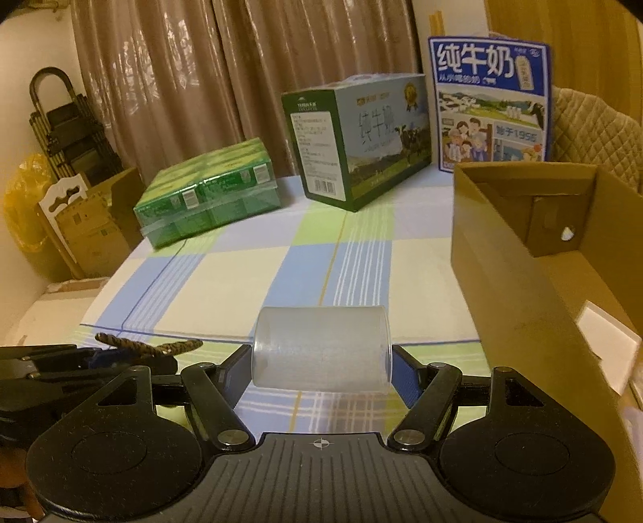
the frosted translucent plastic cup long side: 63 mm
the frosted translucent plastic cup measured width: 42 mm
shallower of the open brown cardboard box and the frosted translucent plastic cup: the frosted translucent plastic cup
